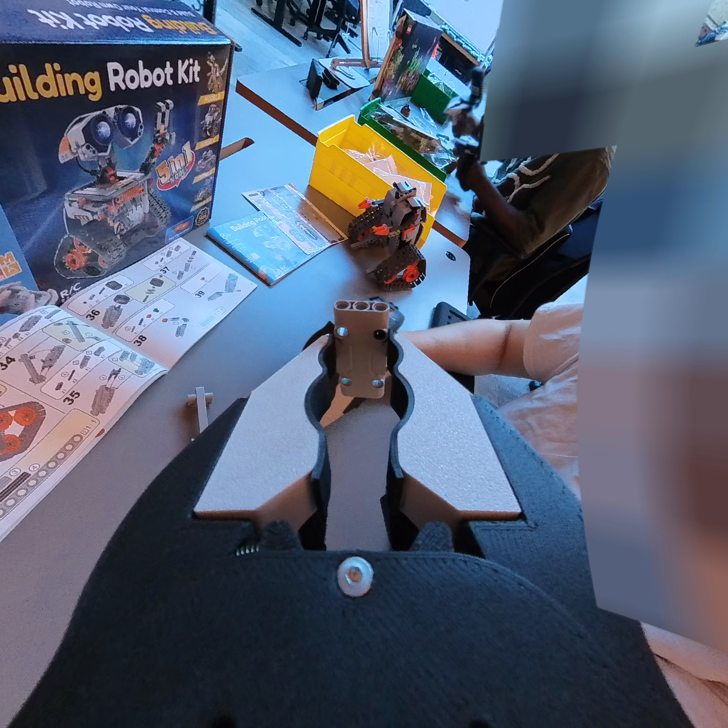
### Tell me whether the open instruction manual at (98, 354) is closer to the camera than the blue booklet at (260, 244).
yes

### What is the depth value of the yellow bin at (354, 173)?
I'd estimate 61.7 cm.

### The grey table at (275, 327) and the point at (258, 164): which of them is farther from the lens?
My answer is the point at (258, 164).

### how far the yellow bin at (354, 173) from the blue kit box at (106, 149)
Roughly 45.5 cm in a straight line.

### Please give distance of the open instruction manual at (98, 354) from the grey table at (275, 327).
The distance is about 19.7 cm.

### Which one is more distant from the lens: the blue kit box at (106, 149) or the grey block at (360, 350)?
The blue kit box is further away.

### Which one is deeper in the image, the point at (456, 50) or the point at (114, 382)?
The point at (456, 50) is deeper.

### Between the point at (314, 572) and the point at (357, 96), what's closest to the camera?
Going with the point at (314, 572).

